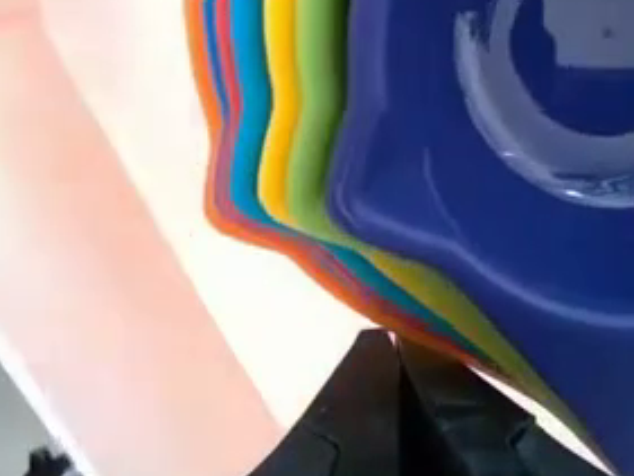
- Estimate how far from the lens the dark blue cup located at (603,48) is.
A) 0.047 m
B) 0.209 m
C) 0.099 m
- C
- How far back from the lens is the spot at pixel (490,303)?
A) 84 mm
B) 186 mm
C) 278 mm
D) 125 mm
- A
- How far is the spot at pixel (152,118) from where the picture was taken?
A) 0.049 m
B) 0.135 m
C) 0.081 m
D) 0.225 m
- B
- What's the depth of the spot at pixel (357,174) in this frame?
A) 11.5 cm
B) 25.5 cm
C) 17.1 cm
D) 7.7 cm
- D
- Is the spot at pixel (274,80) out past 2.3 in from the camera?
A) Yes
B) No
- A
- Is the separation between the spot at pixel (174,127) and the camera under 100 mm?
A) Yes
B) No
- B
